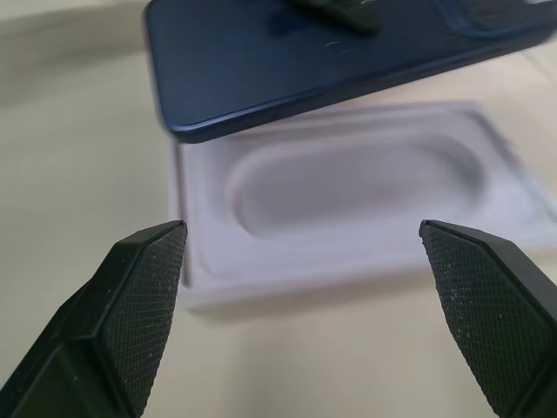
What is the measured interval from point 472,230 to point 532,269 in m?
0.018

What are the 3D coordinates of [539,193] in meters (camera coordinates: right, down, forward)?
(0.149, -0.008, 0.193)

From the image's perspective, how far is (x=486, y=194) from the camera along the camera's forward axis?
0.623 feet

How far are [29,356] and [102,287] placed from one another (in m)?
0.014

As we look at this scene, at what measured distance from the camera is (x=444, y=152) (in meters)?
0.206

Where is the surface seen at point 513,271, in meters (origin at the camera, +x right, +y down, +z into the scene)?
(0.045, 0.012, 0.065)

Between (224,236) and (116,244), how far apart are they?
0.298 ft

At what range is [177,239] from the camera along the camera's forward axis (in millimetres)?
93

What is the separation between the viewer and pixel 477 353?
0.074 meters

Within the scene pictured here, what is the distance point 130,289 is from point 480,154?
0.702 feet

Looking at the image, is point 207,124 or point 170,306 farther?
point 207,124

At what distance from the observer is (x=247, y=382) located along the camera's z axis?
122mm

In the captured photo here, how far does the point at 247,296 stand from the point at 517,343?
0.342 ft

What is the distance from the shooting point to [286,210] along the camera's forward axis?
176 mm

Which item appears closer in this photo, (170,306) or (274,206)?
(170,306)

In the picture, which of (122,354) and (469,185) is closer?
(122,354)

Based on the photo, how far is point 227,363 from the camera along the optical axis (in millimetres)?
127

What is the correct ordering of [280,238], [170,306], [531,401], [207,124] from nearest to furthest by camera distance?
[531,401]
[170,306]
[207,124]
[280,238]

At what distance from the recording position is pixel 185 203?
0.567ft

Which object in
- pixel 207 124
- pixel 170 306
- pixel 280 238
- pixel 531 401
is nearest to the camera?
pixel 531 401

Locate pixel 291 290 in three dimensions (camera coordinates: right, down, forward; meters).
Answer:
(0.008, 0.036, 0.151)

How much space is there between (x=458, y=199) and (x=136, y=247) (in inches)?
6.77

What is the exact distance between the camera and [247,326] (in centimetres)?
14.0
